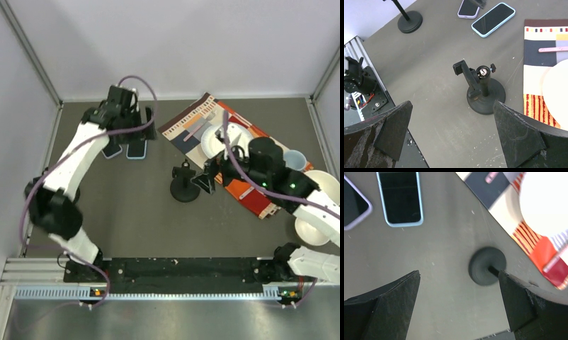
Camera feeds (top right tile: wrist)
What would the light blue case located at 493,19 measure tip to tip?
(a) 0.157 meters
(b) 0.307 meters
(a) 0.157 meters
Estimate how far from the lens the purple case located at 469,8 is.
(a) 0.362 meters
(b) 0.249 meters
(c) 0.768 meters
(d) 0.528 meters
(d) 0.528 meters
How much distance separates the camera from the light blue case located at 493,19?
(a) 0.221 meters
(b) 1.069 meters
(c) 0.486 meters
(c) 0.486 meters
